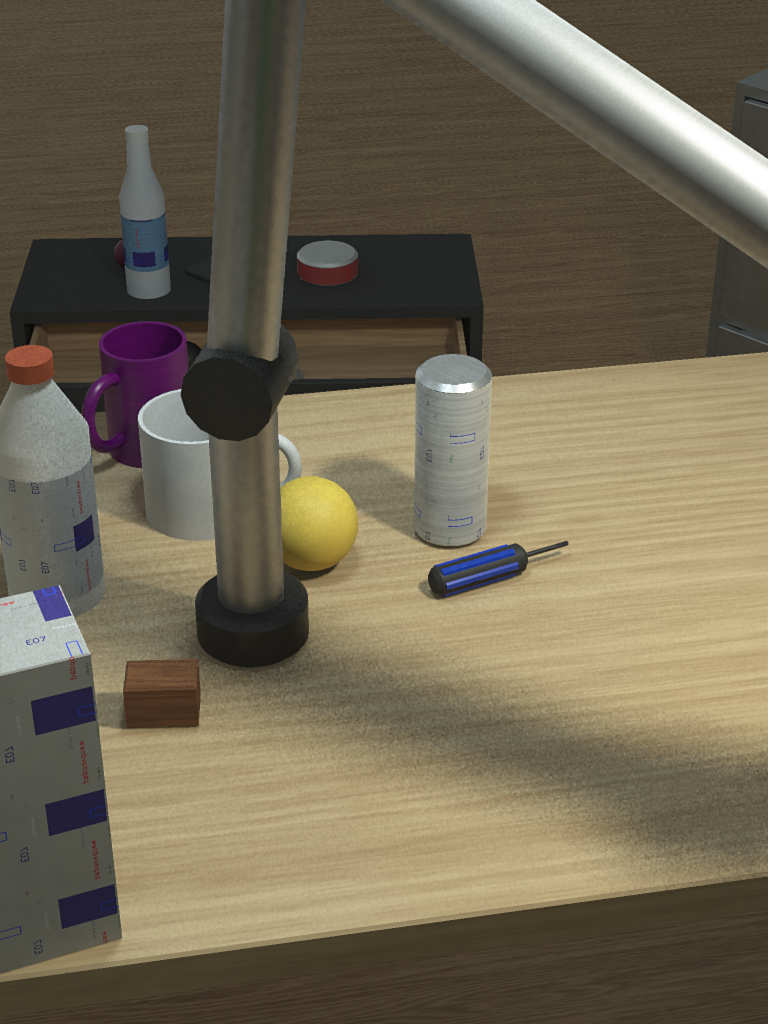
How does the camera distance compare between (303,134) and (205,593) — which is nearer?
(205,593)

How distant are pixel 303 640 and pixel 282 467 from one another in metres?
0.235

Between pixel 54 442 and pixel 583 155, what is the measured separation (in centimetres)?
319.8

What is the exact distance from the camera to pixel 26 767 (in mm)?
878

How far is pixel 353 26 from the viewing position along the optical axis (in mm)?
4978

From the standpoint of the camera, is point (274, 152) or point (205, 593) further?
point (205, 593)

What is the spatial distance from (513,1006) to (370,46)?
132.81 inches

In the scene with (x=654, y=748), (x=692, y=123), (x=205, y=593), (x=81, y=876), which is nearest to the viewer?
(x=692, y=123)

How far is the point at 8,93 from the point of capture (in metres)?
4.517

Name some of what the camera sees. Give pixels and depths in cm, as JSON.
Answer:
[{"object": "mug", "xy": [133, 382], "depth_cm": 133.4}, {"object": "ball", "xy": [316, 523], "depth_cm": 121.5}]

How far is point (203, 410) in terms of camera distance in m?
1.067

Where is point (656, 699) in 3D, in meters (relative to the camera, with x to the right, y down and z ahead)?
(0.175, 0.120, 1.137)

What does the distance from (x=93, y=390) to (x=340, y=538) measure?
0.773 ft

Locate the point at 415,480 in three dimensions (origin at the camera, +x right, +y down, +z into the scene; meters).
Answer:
(0.023, -0.023, 1.271)

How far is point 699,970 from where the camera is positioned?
204.7 centimetres

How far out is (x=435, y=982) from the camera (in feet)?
6.664

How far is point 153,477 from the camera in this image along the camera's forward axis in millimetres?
1276

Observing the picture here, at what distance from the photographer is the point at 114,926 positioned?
956 millimetres
